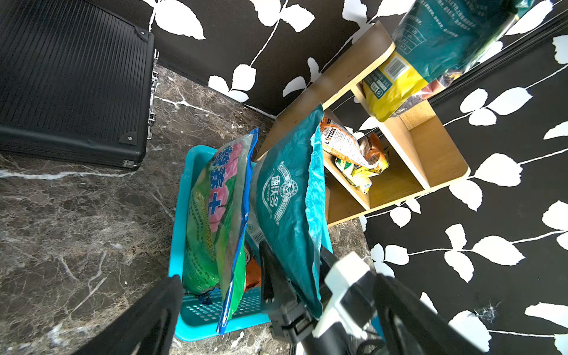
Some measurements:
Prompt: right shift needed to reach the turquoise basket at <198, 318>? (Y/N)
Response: N

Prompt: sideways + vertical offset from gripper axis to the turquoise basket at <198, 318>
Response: Move 105 millimetres to the left and 188 millimetres down.

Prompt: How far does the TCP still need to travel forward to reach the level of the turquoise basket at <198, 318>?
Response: Something like 88 millimetres.

